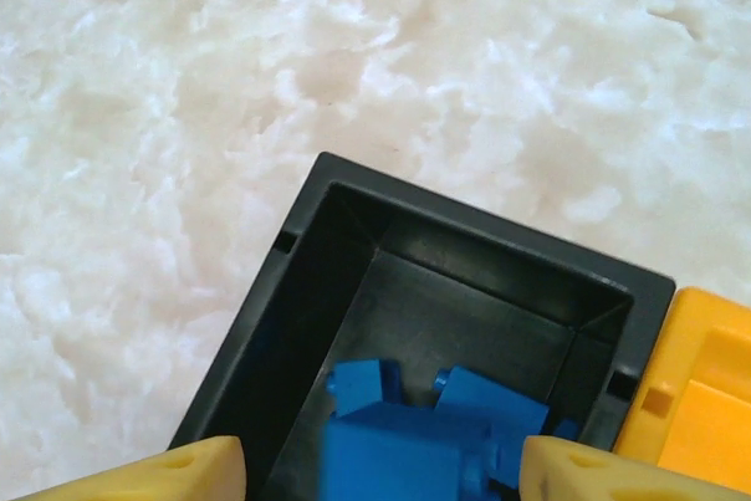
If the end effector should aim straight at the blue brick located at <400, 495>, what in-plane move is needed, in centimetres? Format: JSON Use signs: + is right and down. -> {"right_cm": 0.5, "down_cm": 3.7}
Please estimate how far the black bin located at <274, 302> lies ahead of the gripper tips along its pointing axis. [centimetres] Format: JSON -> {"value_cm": 7.5}
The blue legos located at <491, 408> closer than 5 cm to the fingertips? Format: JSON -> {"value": false}
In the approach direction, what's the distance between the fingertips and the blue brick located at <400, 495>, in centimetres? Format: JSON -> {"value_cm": 2.3}
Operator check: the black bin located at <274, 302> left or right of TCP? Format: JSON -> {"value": "left"}
